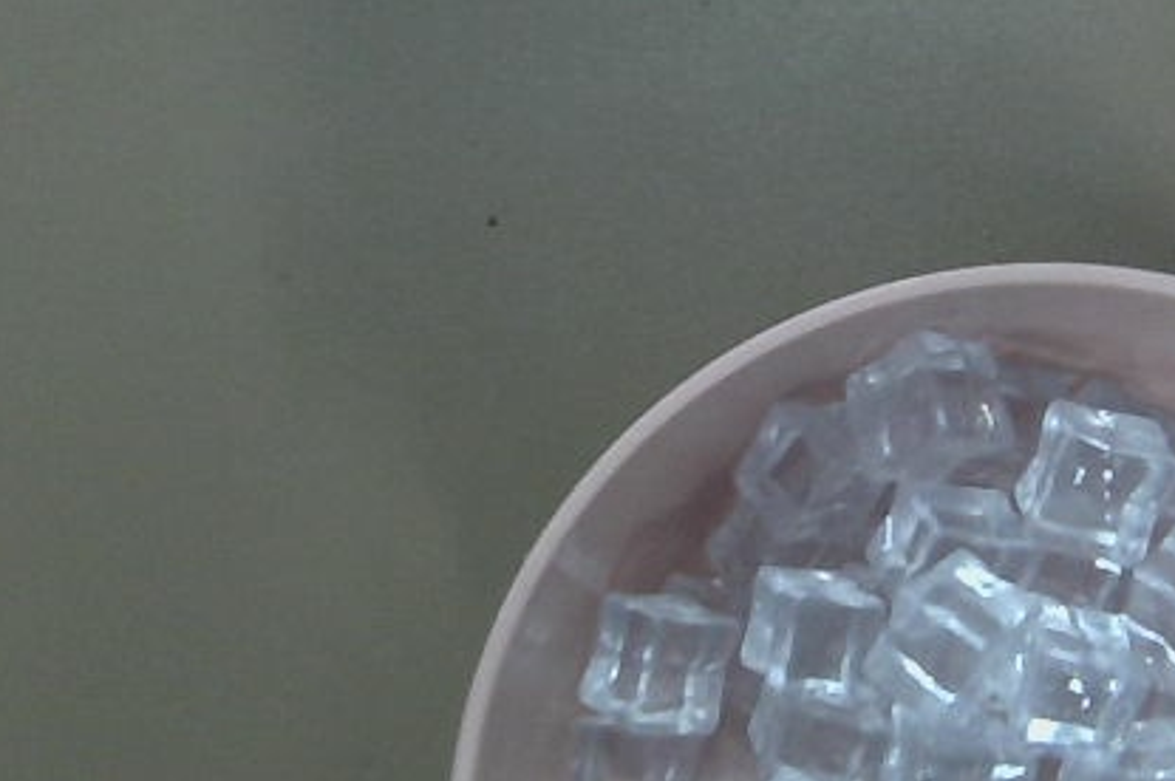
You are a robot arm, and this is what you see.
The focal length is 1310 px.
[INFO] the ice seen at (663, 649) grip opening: 27 mm
